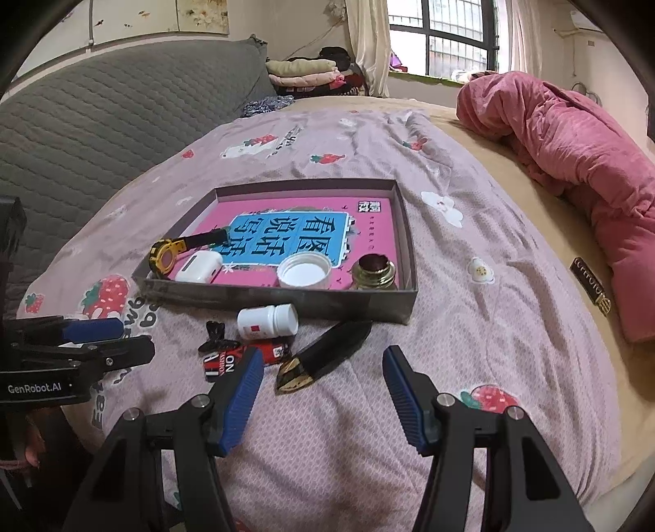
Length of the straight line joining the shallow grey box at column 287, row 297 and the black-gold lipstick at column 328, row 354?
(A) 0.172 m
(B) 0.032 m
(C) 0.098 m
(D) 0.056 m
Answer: D
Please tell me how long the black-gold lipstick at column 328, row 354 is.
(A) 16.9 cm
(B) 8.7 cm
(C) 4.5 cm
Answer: B
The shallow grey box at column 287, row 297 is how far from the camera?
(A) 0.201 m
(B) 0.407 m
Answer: A
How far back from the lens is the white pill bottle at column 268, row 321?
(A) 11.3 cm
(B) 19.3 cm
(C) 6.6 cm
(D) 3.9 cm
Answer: B
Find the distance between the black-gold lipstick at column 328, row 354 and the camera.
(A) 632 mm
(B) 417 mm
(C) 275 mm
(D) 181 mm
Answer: D
